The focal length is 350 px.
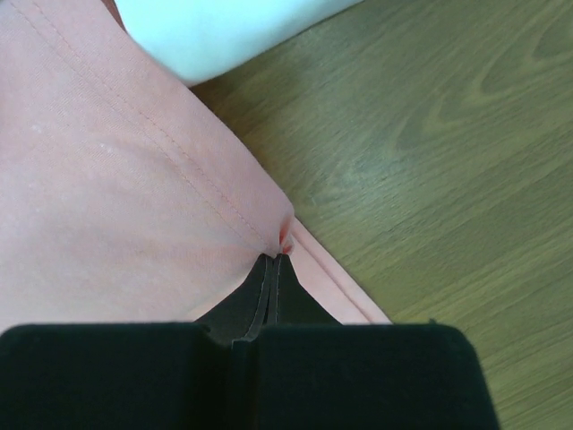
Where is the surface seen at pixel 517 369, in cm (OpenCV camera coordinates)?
(15.0, 10.0, 22.8)

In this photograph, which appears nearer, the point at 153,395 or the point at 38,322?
the point at 153,395

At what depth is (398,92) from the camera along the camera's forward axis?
0.516 feet

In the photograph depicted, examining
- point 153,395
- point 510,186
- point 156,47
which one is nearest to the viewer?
point 153,395

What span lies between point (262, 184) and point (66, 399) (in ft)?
0.43

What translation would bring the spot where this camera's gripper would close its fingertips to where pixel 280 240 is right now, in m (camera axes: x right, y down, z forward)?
(0.002, -0.009, 0.014)

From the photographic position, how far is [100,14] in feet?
0.42

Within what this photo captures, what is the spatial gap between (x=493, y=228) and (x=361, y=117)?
0.316ft

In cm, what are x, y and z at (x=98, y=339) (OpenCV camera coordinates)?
(-1.8, 1.2, 3.4)

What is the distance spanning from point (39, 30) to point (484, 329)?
26.8 centimetres

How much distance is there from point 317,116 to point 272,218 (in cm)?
5.0

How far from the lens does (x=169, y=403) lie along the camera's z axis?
0.03 metres

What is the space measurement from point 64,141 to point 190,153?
5.3 centimetres

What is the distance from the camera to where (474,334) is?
0.21 m

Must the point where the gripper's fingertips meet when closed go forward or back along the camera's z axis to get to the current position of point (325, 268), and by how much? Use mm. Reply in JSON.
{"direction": "forward", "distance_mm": 37}

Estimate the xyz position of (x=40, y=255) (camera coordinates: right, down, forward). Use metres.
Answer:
(-0.117, 0.018, 0.164)

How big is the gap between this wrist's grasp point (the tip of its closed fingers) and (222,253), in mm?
30

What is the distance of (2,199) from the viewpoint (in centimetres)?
15.4

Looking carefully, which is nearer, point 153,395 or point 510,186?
point 153,395

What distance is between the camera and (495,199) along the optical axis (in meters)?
0.18

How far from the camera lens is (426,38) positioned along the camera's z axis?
0.15 meters

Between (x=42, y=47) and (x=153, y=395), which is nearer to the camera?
(x=153, y=395)

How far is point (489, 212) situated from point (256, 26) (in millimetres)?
147

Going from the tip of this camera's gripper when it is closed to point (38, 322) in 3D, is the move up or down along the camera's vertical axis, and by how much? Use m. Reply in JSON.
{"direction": "down", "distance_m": 0.037}

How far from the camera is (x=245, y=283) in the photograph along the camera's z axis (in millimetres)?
110

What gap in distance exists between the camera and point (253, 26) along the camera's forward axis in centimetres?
12.0

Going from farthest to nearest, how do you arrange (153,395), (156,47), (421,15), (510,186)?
(510,186), (421,15), (156,47), (153,395)
